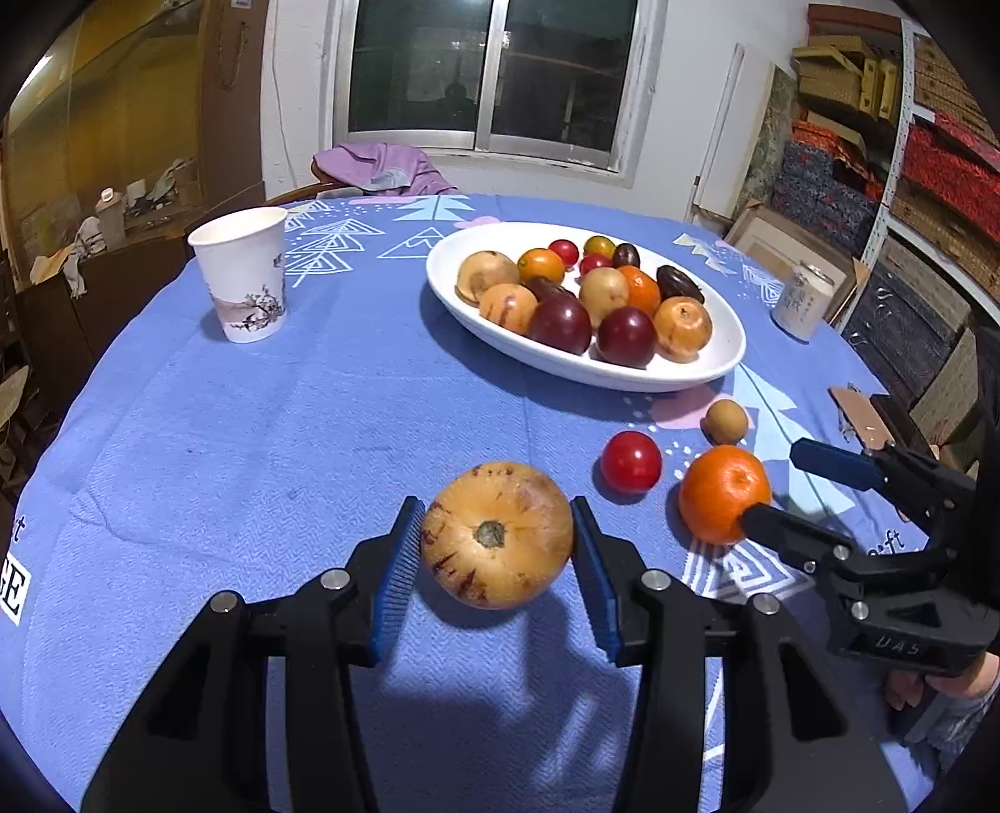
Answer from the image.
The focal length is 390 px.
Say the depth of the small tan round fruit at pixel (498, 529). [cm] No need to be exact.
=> 10 centimeters
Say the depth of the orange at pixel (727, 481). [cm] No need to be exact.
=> 14 centimeters
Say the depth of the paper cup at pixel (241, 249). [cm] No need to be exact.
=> 18 centimeters
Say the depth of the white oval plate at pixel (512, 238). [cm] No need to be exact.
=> 35 centimeters
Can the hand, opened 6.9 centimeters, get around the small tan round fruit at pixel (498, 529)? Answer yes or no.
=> yes
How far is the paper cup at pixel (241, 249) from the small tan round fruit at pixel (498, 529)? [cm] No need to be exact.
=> 22 centimeters
